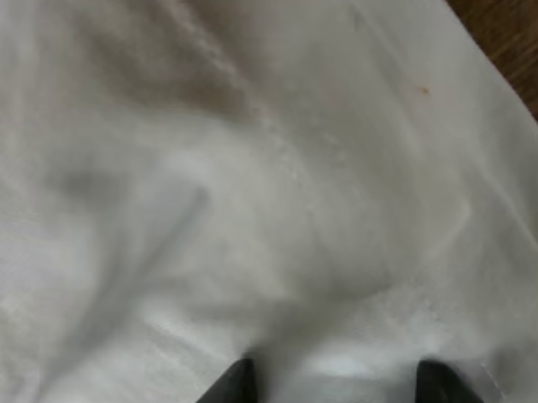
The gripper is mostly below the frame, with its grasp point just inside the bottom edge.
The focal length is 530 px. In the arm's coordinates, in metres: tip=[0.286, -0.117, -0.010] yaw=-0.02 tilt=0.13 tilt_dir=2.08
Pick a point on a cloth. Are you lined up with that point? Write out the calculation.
Cloth: pixel (196, 161)
Where the gripper would land: (349, 376)
Offset right in the picture ≈ -0.025 m
Offset up in the picture ≈ 0.040 m
Picture right, in the arm's axes = (cos(yaw), sin(yaw)) = (cos(-0.02), sin(-0.02)) = (1.000, -0.020)
Picture up, in the arm's axes = (-sin(yaw), cos(yaw)) = (0.020, 1.000)
Move = offset right × picture right + offset up × picture up = -0.025 × (1.000, -0.020) + 0.040 × (0.020, 1.000) = (-0.024, 0.041) m
Goal = tip + move = (0.286, -0.117) + (-0.024, 0.041) = (0.262, -0.076) m
Length of the move = √((-0.024)² + 0.041²) = 0.048 m
Lined up (within 0.02 m)? 0.048 ≥ 0.02, so no
